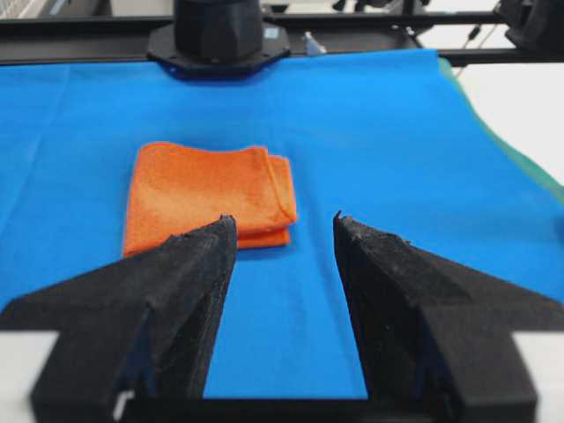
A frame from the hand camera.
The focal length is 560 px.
pixel [246, 332] vs pixel [307, 16] closest: Pixel [246, 332].
lens-to-pixel [493, 111] distance: 0.712 m.
pixel [90, 166] depth (from camera): 0.596 m.
lens-to-pixel [233, 19] distance: 0.759 m.
camera depth of pixel [144, 233]: 0.478 m.
